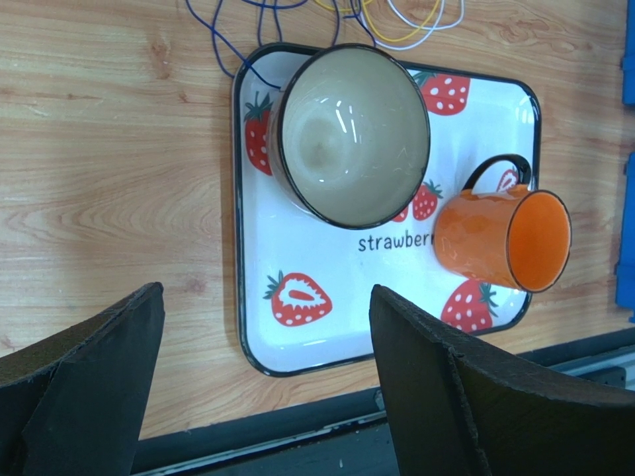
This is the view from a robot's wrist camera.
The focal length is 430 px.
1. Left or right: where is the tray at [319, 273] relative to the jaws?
right
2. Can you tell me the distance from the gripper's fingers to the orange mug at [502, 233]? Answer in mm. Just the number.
286
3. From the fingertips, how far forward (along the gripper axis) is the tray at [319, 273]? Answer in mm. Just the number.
139
